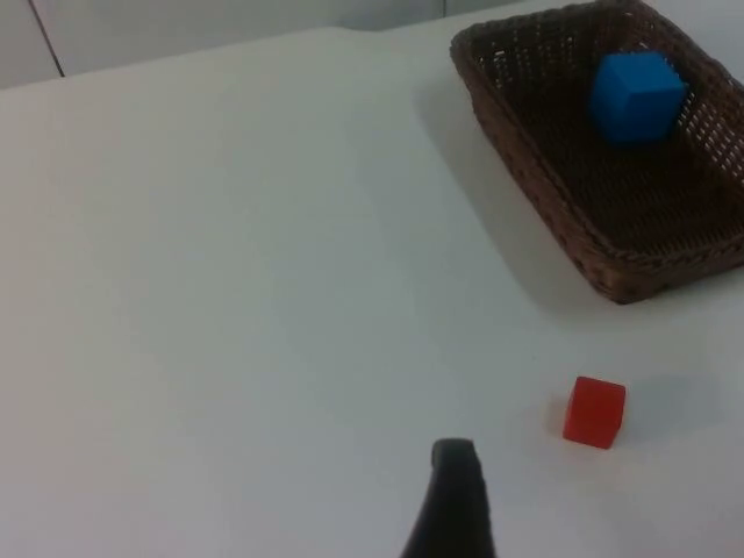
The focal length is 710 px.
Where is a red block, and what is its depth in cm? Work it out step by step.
Pixel: (594, 413)
Opposite edges: (586, 446), (600, 380)
Size in pixels = √((600 - 586)² + (446 - 380)²) = 67 px
True size ≈ 4.2 cm
Distance from the camera = focal length × true size / size in pixels = 710 × 4.2 / 67 = 44.5 cm
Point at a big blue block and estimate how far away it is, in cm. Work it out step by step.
Pixel: (635, 95)
Opposite edges: (591, 98), (685, 98)
Size in pixels = 685 - 591 = 94 px
True size ≈ 7.5 cm
Distance from the camera = focal length × true size / size in pixels = 710 × 7.5 / 94 = 56.6 cm
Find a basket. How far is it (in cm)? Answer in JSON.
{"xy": [548, 174], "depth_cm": 50.6}
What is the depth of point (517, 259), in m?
0.549
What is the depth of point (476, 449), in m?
0.447
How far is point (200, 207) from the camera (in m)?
0.593
